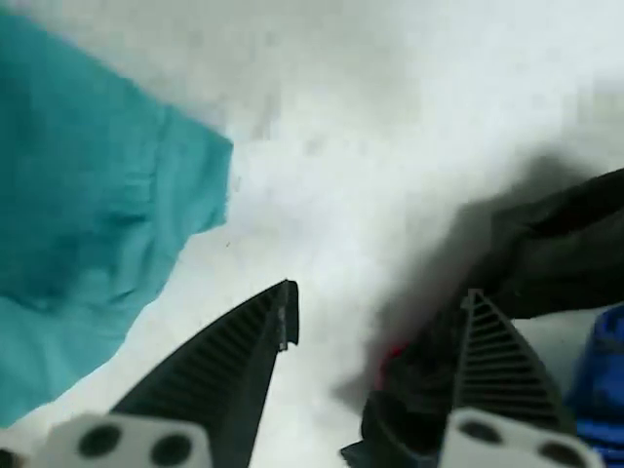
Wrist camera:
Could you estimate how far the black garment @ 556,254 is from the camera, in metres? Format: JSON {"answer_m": 0.15}
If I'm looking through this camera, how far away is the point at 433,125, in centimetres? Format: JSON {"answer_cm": 16}
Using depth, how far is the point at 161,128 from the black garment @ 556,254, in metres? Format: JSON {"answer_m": 0.14}
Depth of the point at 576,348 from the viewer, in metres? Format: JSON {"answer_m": 0.13}
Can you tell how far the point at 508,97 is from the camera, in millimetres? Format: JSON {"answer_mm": 152}
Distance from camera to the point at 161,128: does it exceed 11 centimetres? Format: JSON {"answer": true}
